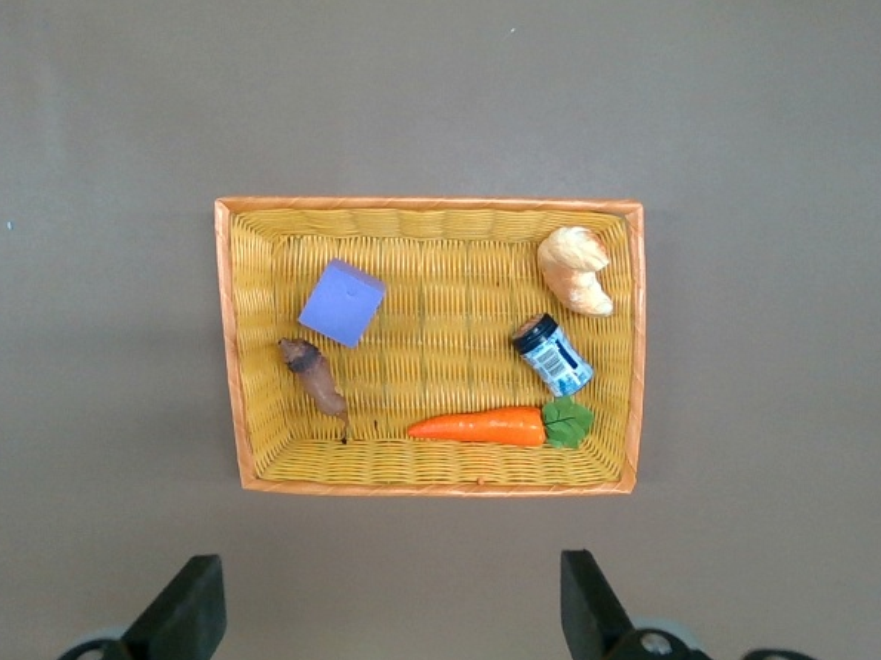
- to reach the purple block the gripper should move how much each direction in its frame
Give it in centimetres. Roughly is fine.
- 7 centimeters left, 6 centimeters up, 38 centimeters forward
